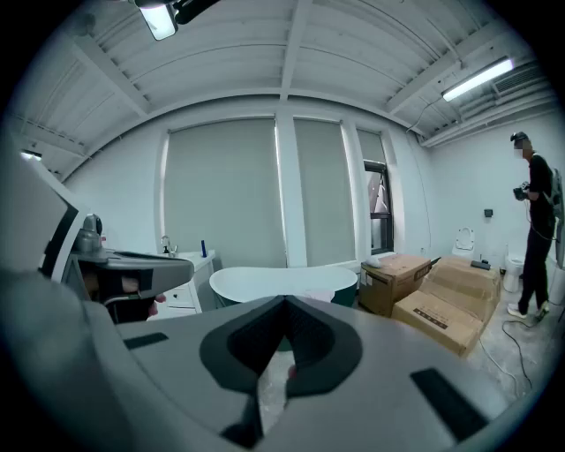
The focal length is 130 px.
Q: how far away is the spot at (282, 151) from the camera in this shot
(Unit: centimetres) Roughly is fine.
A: ~144 cm
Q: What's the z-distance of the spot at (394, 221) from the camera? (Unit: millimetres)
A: ~1869 mm
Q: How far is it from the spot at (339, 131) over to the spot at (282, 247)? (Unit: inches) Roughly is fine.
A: ~75 in
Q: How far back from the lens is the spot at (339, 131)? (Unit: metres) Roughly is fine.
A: ~1.66 m
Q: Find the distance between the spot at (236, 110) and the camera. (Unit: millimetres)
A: ~1332 mm
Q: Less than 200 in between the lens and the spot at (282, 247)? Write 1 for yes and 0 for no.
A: 1
